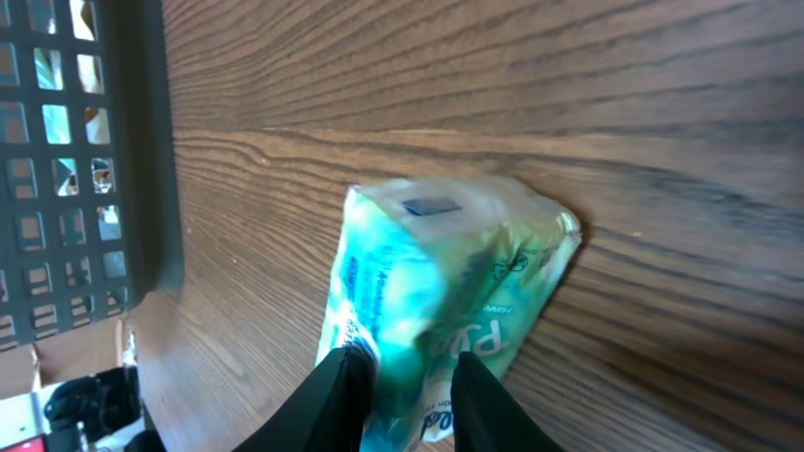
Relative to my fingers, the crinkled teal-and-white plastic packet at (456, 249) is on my right.
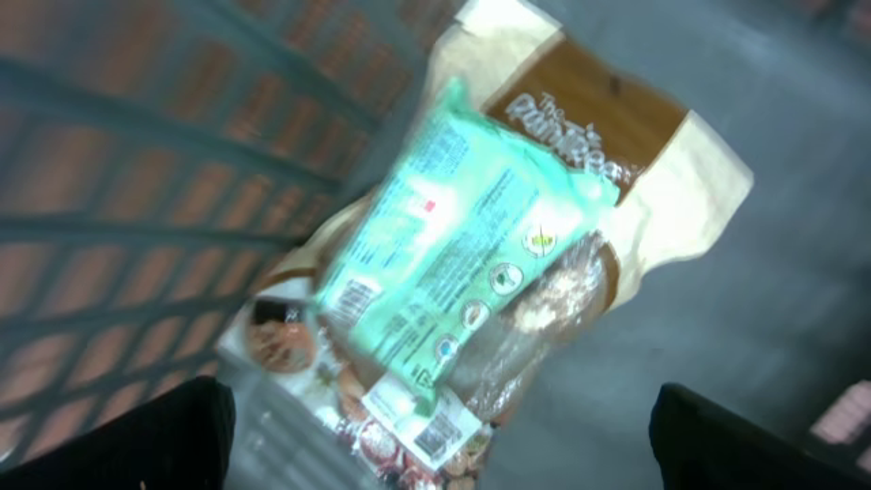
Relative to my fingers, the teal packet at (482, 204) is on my right.
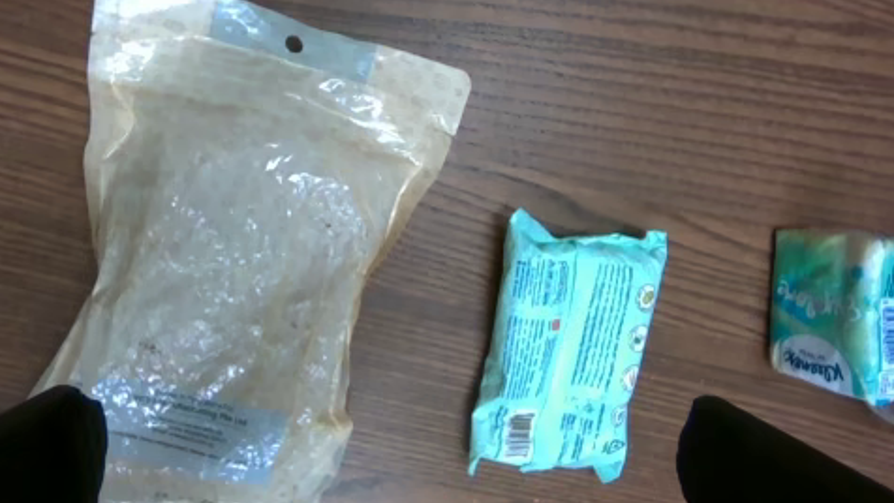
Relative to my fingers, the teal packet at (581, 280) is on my right.
